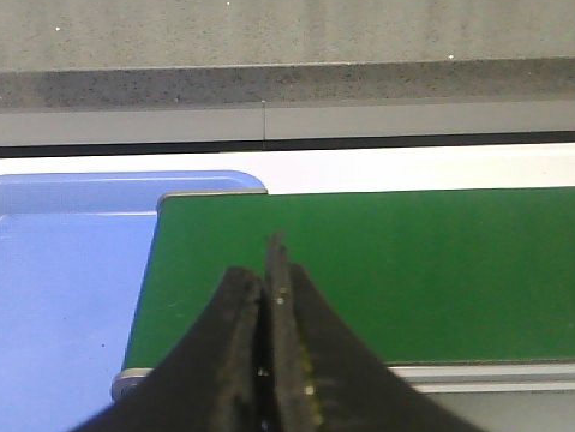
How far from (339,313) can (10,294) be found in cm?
24.8

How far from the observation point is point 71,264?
0.453m

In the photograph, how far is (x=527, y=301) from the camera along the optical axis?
339 millimetres

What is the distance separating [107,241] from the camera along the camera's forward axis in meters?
0.473

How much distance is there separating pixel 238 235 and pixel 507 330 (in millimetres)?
164

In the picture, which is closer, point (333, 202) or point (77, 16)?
point (333, 202)

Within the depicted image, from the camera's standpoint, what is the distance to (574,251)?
371 millimetres

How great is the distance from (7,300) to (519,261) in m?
0.343

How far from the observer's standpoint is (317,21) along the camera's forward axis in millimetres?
621

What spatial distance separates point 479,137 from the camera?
607mm

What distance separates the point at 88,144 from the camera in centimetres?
57.8

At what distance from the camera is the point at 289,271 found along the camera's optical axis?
0.110m

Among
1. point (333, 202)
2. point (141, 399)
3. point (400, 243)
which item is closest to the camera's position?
point (141, 399)

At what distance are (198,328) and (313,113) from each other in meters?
0.497

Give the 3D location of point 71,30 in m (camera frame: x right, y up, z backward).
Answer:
(-0.225, 0.193, -0.599)

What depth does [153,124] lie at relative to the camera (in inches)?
22.32

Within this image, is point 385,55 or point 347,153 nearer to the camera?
point 385,55

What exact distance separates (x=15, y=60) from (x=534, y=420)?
0.506m

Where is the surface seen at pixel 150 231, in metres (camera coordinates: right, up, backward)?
(-0.112, -0.012, -0.483)

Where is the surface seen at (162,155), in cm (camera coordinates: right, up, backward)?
(-12.5, 6.1, -58.5)

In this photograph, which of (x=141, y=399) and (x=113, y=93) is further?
(x=113, y=93)

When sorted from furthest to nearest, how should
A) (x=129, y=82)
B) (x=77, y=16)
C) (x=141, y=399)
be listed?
(x=77, y=16) > (x=129, y=82) > (x=141, y=399)

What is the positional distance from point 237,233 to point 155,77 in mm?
223
